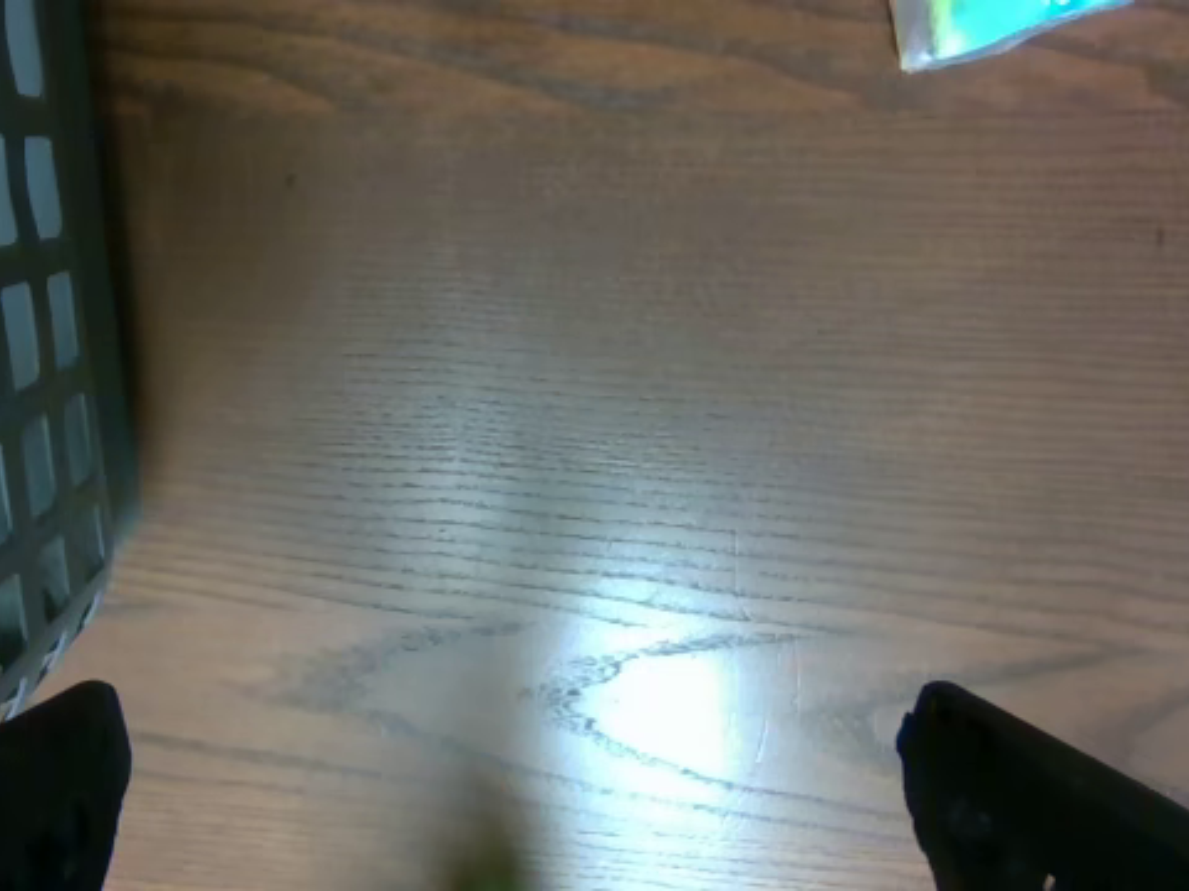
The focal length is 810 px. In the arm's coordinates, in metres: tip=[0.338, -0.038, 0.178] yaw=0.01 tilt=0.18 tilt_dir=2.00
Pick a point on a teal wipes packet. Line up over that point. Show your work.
Teal wipes packet: at (932, 38)
Going straight down, the gripper lands at: (544, 387)
Offset right in the image ≈ 0.100 m
Offset up in the image ≈ 0.103 m
Image right, in the arm's axes = (cos(yaw), sin(yaw)) = (cos(0.01), sin(0.01)) = (1.000, 0.010)
Image up, in the arm's axes = (-sin(yaw), cos(yaw)) = (-0.010, 1.000)
Move = offset right × image right + offset up × image up = 0.100 × (1.000, 0.010) + 0.103 × (-0.010, 1.000) = (0.099, 0.104) m
New position = tip + move = (0.338, -0.038) + (0.099, 0.104) = (0.437, 0.066) m
Length of the move = √(0.099² + 0.104²) = 0.144 m
Lined up before the move (within 0.02 m)? 0.144 ≥ 0.02, so no
